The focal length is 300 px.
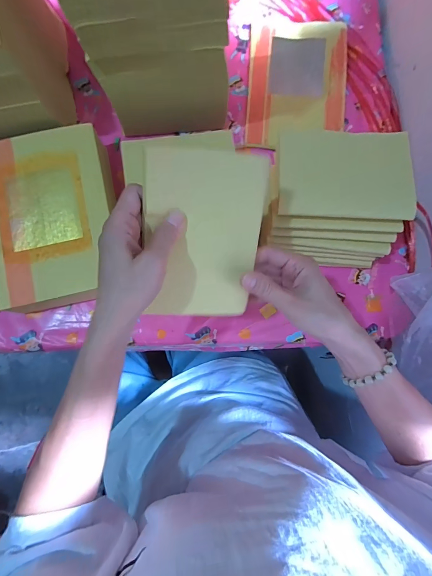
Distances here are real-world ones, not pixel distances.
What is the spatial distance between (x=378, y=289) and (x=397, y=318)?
0.158ft

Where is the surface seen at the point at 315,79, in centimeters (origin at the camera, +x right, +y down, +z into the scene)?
(16.5, -34.5, 49.4)

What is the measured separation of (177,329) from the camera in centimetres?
43.6

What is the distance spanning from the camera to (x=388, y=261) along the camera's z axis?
454 millimetres

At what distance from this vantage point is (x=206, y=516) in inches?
9.66

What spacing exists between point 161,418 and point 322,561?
400mm

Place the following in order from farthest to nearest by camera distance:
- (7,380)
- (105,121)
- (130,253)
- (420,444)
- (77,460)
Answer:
(7,380) → (105,121) → (420,444) → (77,460) → (130,253)

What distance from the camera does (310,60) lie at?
1.640 feet

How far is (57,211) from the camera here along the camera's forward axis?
39.8 cm

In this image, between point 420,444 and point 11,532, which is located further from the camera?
point 420,444

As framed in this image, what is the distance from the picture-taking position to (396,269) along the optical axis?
1.491 feet

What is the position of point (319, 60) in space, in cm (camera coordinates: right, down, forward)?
(17.2, -37.9, 49.7)

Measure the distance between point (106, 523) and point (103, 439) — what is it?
8.3 centimetres

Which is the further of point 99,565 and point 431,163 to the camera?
point 431,163

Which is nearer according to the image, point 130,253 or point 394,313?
point 130,253

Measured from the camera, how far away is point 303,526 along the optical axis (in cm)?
20.9

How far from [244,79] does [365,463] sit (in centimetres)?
59.9

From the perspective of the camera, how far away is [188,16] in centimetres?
31.0

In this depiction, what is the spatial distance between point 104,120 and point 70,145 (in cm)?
9.0

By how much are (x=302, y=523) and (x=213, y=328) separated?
257 mm

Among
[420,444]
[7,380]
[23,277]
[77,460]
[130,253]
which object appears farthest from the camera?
[7,380]

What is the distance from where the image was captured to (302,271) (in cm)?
29.6

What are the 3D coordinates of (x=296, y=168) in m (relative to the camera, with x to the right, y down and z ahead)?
(0.117, -0.174, 0.434)
